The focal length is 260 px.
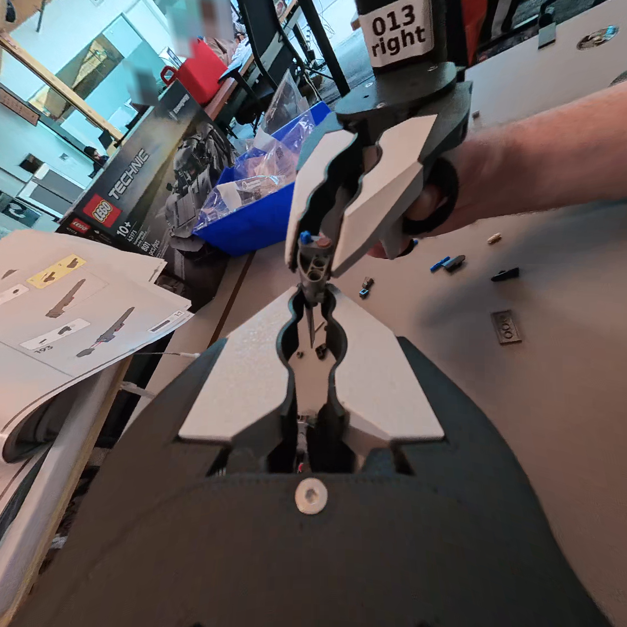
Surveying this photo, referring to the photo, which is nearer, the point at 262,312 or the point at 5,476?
the point at 262,312

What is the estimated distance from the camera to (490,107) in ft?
1.240

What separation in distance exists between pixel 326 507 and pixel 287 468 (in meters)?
0.252

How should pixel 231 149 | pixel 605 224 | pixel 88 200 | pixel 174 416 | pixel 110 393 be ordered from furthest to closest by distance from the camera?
pixel 231 149 → pixel 88 200 → pixel 110 393 → pixel 605 224 → pixel 174 416

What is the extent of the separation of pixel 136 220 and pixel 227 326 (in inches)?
9.45

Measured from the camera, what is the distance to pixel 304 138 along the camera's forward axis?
0.481 meters

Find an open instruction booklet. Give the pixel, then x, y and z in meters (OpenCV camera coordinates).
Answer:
(68, 305), at (-0.282, -0.009, 0.302)

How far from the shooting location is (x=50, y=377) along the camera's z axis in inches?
8.69

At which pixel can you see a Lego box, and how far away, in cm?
(152, 190), 48.6 cm

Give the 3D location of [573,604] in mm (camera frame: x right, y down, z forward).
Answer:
(40, 45, 41)

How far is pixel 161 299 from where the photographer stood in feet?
1.102

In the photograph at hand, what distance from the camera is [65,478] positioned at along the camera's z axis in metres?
0.233

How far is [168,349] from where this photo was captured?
0.579 meters

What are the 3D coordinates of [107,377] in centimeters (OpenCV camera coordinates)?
(-21.4, 6.7, 27.3)

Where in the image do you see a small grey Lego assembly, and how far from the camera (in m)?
(314, 271), 0.110 m

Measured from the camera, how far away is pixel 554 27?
37.2 cm

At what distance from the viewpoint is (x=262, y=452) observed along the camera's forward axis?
72mm

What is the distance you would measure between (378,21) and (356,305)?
173 millimetres

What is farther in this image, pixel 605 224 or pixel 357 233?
pixel 605 224

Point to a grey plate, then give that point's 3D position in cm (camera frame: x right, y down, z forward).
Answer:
(507, 328), at (17.5, 1.4, 23.8)

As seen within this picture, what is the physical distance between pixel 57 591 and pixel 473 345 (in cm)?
28.3
